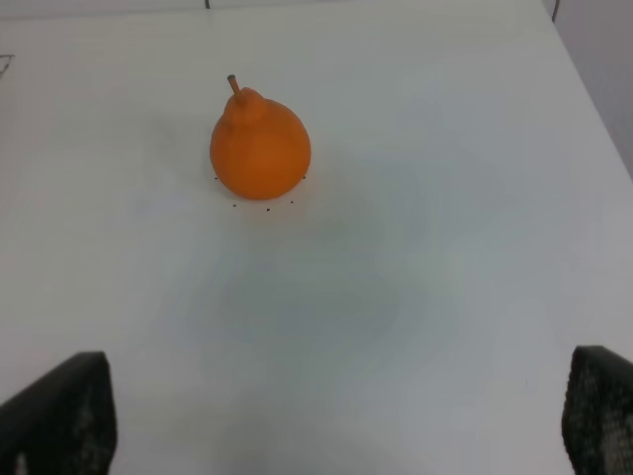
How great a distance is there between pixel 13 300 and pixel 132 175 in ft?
0.44

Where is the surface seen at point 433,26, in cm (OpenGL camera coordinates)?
(12.0, 22.1, -63.3)

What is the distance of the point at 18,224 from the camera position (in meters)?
0.46

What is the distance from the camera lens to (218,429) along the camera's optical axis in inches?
13.85

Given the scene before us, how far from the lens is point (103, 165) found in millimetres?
502

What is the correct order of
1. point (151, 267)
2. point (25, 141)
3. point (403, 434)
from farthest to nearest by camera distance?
1. point (25, 141)
2. point (151, 267)
3. point (403, 434)

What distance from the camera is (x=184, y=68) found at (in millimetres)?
590

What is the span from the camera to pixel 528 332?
391 mm

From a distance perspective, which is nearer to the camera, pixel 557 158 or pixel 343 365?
pixel 343 365

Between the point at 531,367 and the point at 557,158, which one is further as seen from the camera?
the point at 557,158

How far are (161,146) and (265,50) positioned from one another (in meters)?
0.17

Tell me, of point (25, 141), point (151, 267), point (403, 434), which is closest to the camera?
point (403, 434)

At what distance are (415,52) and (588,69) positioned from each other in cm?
23.0

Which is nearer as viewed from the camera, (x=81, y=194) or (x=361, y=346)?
(x=361, y=346)

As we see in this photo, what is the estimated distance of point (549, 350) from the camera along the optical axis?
15.05 inches

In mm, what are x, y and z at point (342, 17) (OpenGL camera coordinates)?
(26, 236, -648)

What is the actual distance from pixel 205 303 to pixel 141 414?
3.28 inches

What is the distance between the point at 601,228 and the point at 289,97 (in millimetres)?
288

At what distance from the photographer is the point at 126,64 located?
597mm

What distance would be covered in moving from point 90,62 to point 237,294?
1.074 ft

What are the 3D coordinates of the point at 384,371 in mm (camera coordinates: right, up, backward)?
(41, -83, -374)

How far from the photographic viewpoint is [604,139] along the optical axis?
515 millimetres

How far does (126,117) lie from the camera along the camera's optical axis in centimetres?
54.2
